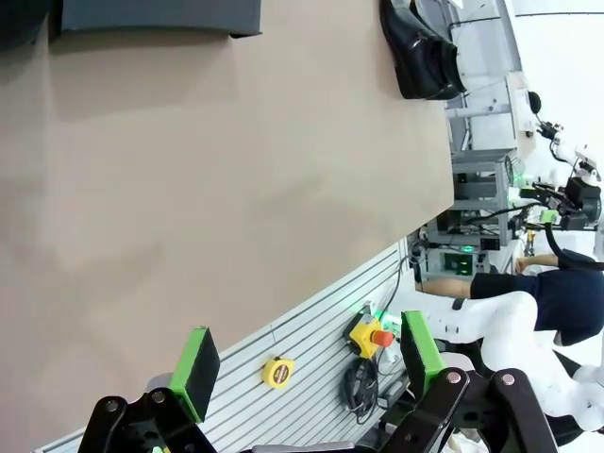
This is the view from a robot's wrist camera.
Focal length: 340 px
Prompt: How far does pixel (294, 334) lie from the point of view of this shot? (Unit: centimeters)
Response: 67.9

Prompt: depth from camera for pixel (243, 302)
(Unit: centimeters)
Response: 41.5

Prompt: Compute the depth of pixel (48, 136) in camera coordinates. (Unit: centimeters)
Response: 24.2

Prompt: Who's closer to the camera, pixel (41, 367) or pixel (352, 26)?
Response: pixel (41, 367)

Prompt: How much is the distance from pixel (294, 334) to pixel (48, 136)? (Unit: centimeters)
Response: 56.9

